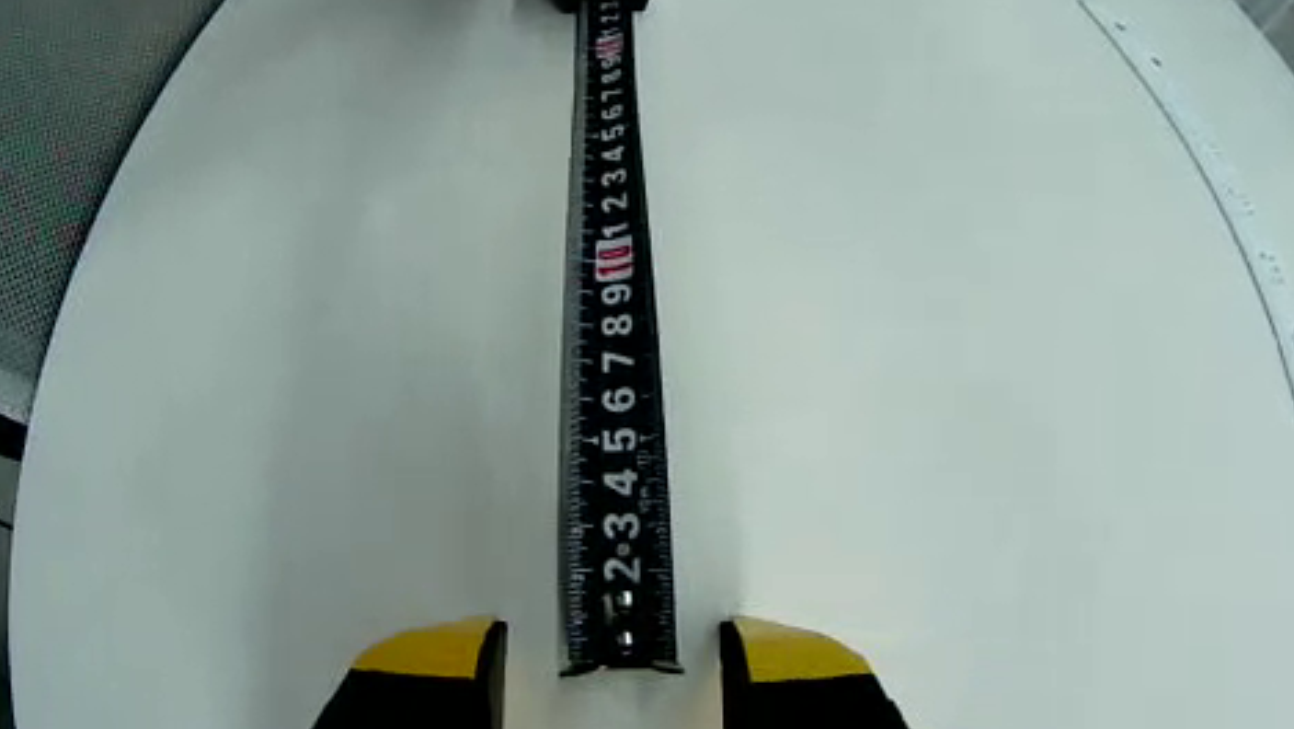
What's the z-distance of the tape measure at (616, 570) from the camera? 12.0 cm
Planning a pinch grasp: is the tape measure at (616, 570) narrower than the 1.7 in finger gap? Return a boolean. true
